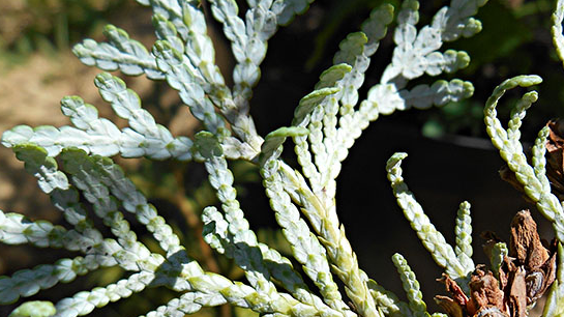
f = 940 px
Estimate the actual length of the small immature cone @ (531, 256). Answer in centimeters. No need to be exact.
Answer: 1
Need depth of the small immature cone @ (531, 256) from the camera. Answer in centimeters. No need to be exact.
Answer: 12
